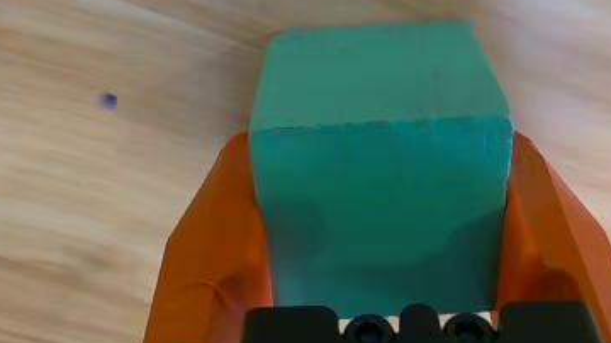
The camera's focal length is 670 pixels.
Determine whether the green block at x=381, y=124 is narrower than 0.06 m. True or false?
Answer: true
